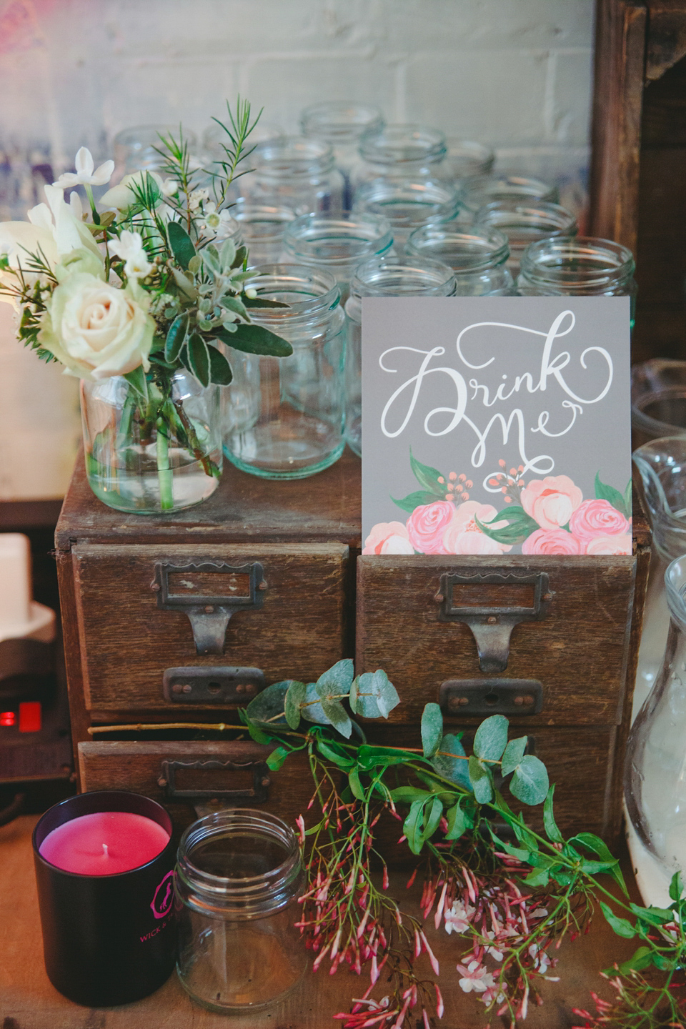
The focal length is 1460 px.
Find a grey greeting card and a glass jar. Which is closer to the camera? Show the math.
Grey greeting card: at (496, 424), depth ~ 82.6 cm
Glass jar: at (292, 386), depth ~ 91.0 cm
Compare the depths: 82.6 < 91.0
Answer: grey greeting card
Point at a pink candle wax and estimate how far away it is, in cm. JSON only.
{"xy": [104, 843], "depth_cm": 82.4}
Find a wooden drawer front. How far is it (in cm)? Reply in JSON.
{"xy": [535, 647], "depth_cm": 83.8}
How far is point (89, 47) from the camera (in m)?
1.024
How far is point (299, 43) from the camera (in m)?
1.033
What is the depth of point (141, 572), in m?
0.823
